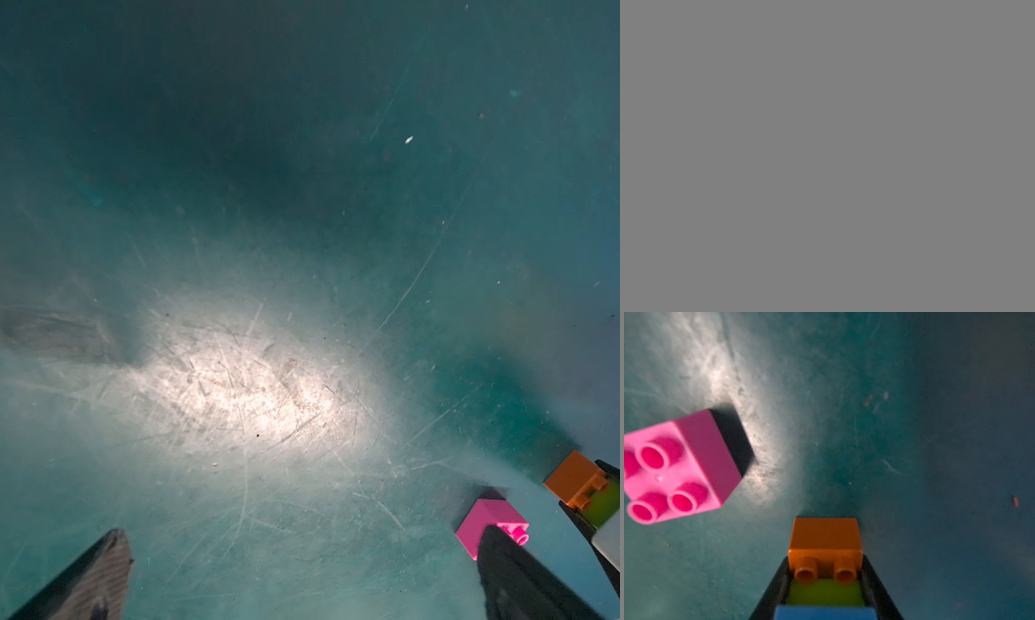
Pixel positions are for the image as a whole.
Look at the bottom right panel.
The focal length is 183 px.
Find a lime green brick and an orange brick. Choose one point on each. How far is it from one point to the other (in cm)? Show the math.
Lime green brick: pixel (825, 593), depth ≈ 7.1 cm
Orange brick: pixel (824, 538), depth ≈ 7.9 cm
Gap across the image ≈ 1.7 cm
Depth gap = 7.9 - 7.1 = 0.8 cm
Total distance = √(gap across the image² + depth gap²) = √(1.7² + 0.8²) = 1.9 cm
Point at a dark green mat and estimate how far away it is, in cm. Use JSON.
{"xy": [955, 425], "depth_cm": 7.4}
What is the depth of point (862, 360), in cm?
6.5
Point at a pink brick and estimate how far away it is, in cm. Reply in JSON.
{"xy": [672, 464], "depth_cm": 5.9}
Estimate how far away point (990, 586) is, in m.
0.113
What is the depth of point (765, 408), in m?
0.072
